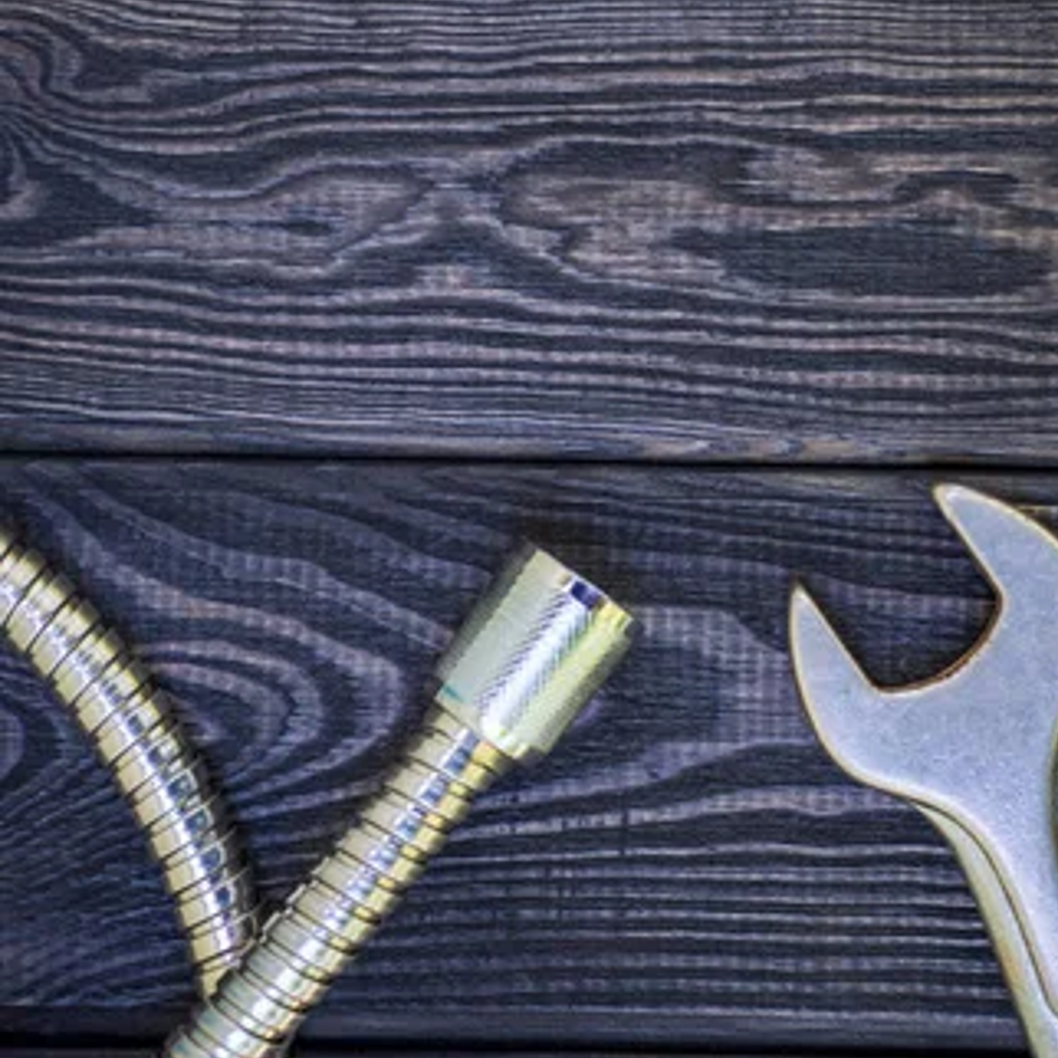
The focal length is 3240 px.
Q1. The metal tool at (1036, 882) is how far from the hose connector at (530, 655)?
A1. Estimated: 11 cm.

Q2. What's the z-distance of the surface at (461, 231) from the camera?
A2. Roughly 64 cm.

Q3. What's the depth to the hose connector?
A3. Approximately 60 cm.

